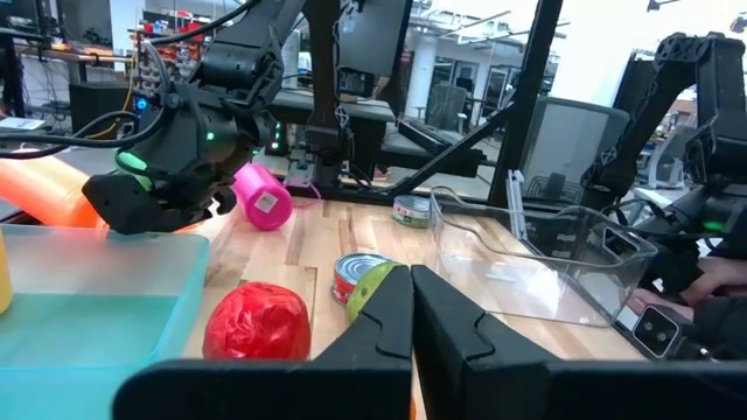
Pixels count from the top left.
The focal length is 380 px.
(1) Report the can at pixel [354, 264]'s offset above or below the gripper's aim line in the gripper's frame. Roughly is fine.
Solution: The gripper's vertical error to the can at pixel [354, 264], expressed in its own frame, is 15 centimeters down.
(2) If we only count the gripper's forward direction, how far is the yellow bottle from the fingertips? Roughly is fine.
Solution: The remaining forward travel before the fingers are even with the yellow bottle is 19 centimeters.
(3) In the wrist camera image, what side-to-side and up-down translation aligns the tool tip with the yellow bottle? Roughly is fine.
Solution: The sideways and vertical offset from the gripper's axis to the yellow bottle is 34 centimeters to the left and 12 centimeters down.
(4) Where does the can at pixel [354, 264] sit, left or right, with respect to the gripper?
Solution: Horizontally, the can at pixel [354, 264] is offset from the gripper to the left.
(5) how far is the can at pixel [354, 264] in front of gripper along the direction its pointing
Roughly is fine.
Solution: For the fingertips to be even with the can at pixel [354, 264], the arm must advance 30 centimeters.
